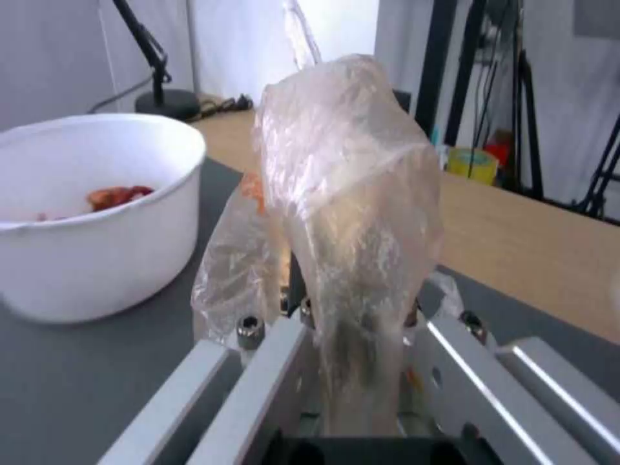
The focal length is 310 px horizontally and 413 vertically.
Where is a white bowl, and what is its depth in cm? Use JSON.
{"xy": [82, 267], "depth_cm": 27.1}
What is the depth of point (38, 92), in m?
0.853
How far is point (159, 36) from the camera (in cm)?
87.1
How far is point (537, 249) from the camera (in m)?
0.443
